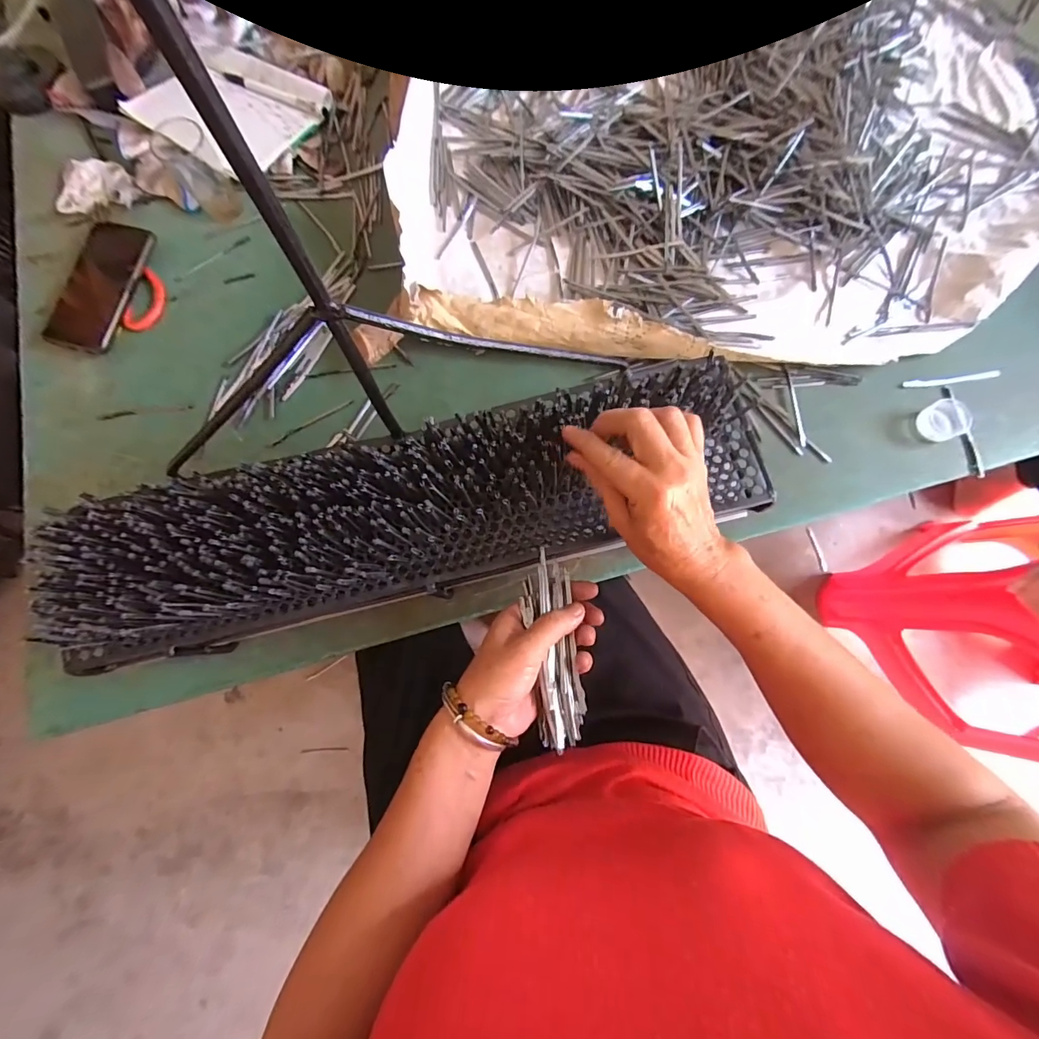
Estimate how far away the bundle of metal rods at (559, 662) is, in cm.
33.9
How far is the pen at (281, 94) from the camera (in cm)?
57.3
